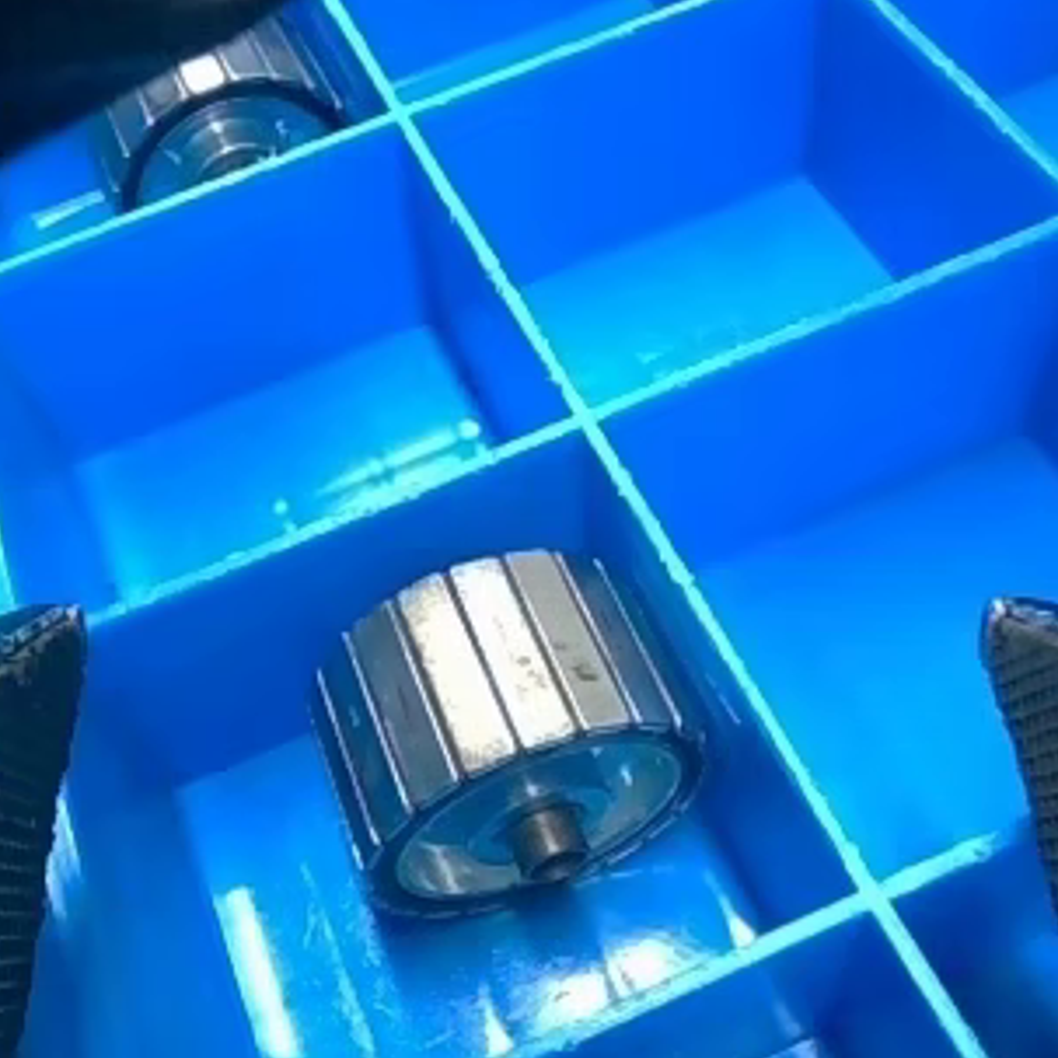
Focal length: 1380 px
Operator: From the camera, how far is the metal roller located at column 508, row 721 in mm? Reply in plain English.
Robot: That's 118 mm.
Operator: For a two-finger grasp, how wide is the metal roller located at column 508, row 721 in mm? Reply in plain English.
Robot: Looks like 32 mm.
